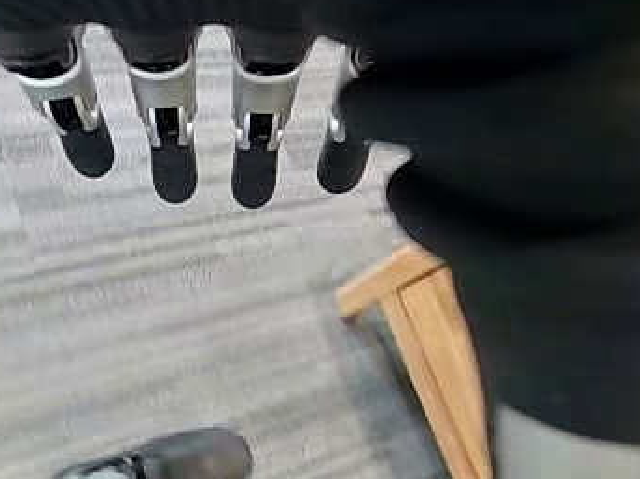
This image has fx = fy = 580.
1. Tell me how far into the scene the spot at column 6, row 422 sits, measured from the camera.
50.3 cm
2. In three-dimensional space, how far apart are the spot at column 575, row 427 and the spot at column 387, row 295?
57.7 cm
3. I want to know how far the spot at column 381, row 414 is from the spot at column 252, row 289.
20.6 cm
4. Is it the spot at column 381, row 414 or the spot at column 575, row 427 that's farther from the camera?
the spot at column 381, row 414
5. The spot at column 491, row 349 and the spot at column 387, row 295: which of them is farther from the lens?
the spot at column 387, row 295
6. Along the viewing direction, how far away is the spot at column 249, row 379?
62.3 cm
7. Quick one: depth of the spot at column 252, row 289?
66.2 cm
